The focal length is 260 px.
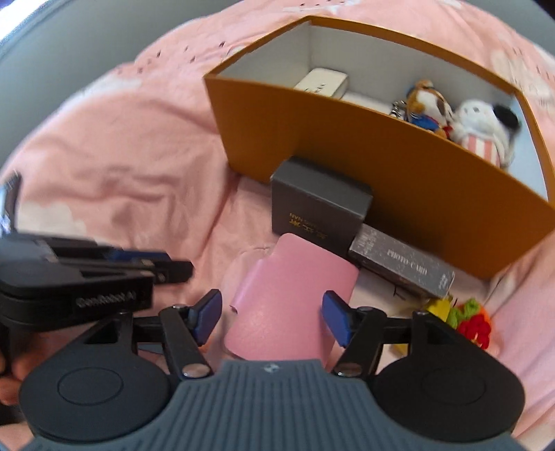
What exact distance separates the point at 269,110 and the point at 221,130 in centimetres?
6.7

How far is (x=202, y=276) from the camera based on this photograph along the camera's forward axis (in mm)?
242

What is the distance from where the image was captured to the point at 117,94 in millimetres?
240

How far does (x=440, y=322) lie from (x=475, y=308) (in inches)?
5.46

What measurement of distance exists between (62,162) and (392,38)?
1.330ft

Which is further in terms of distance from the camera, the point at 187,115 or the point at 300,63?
the point at 300,63

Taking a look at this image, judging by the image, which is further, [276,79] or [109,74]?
[109,74]

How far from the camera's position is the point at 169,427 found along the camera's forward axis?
37mm

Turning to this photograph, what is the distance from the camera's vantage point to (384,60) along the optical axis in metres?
0.261

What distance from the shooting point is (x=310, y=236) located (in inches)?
8.52

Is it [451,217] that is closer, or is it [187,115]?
[451,217]

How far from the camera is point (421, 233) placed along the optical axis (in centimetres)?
19.6

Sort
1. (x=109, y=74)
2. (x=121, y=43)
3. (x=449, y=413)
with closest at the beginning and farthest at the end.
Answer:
(x=449, y=413), (x=109, y=74), (x=121, y=43)

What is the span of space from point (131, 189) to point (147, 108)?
0.102 metres

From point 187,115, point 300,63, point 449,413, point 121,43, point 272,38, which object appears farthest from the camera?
point 121,43

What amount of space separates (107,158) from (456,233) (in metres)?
0.328

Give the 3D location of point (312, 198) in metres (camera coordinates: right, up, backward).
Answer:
(0.028, 0.026, -0.183)

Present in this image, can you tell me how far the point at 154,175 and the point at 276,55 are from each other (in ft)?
0.621

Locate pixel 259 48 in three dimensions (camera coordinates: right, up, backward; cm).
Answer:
(-1.3, 19.0, -21.6)

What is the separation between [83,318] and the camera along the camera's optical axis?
85 mm

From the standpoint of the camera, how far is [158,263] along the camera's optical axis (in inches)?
6.10

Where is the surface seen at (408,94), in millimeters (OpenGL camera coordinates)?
(179, 185, -274)

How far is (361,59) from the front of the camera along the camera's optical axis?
27.8cm
